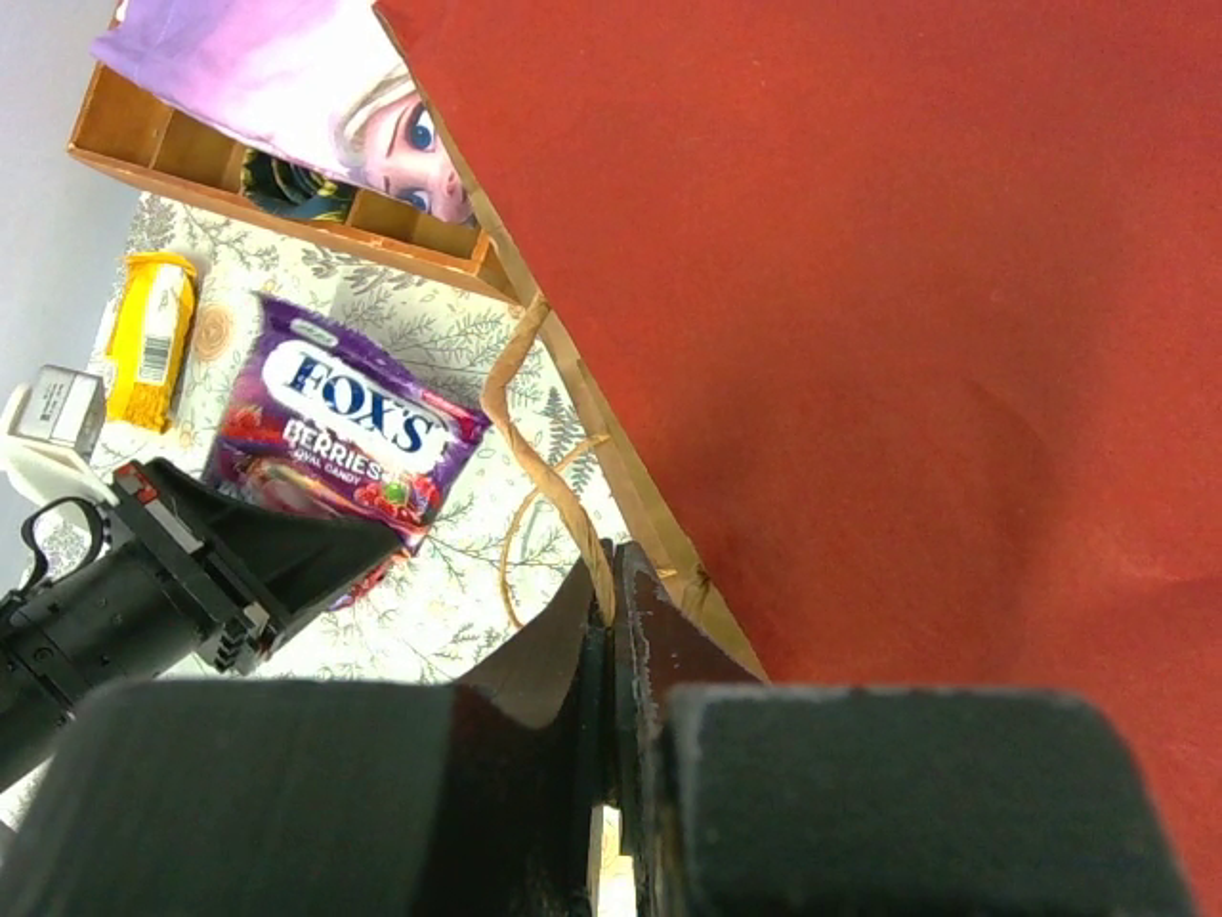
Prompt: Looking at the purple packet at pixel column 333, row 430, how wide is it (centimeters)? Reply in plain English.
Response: A gripper closing on the purple packet at pixel column 333, row 430 needs an opening of about 9.3 centimeters.

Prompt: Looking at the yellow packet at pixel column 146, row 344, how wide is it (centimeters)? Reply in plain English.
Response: A gripper closing on the yellow packet at pixel column 146, row 344 needs an opening of about 4.9 centimeters.

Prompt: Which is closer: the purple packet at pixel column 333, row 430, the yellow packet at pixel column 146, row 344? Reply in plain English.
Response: Out of the purple packet at pixel column 333, row 430 and the yellow packet at pixel column 146, row 344, closest to the camera is the purple packet.

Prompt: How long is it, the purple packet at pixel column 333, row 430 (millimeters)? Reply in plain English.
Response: Physically, the purple packet at pixel column 333, row 430 is about 134 millimeters in length.

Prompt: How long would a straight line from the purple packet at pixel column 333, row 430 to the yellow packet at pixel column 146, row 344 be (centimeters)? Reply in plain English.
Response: The actual distance between the purple packet at pixel column 333, row 430 and the yellow packet at pixel column 146, row 344 is close to 18.2 centimeters.

